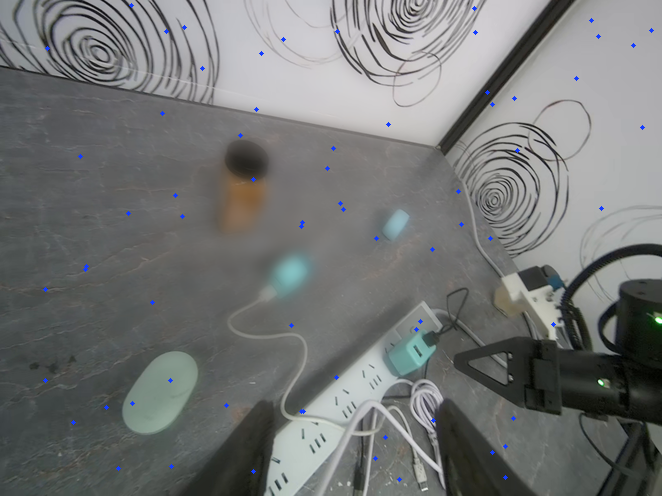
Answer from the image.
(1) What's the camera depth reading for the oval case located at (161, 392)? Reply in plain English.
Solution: Its depth is about 0.233 m.
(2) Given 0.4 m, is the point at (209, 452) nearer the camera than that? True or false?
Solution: True
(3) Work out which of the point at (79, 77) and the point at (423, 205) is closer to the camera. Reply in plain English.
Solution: The point at (79, 77) is closer.
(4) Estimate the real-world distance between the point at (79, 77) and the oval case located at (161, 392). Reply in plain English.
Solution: It's about 0.444 m.
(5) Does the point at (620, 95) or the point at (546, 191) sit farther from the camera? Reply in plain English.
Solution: That's the point at (546, 191).
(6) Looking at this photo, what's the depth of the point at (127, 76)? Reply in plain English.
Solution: The camera is 0.446 m from the point at (127, 76).
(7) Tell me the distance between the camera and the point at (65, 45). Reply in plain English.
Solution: Close to 0.402 m.
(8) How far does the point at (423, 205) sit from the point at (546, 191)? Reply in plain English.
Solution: Best guess: 0.298 m.
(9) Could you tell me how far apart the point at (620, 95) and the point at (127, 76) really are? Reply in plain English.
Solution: 0.853 m
